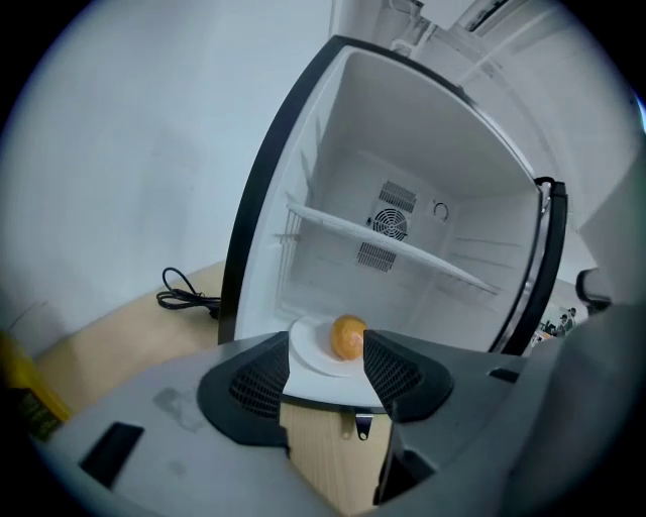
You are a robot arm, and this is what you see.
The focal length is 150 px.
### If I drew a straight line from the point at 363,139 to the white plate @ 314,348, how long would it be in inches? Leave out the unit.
15.3

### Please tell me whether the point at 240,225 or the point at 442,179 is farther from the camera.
point at 442,179

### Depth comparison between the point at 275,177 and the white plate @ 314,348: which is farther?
white plate @ 314,348

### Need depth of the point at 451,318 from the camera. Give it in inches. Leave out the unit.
9.6

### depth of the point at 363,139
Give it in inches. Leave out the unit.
9.6

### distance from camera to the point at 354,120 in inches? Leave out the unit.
7.6

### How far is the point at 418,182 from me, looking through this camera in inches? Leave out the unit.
11.7

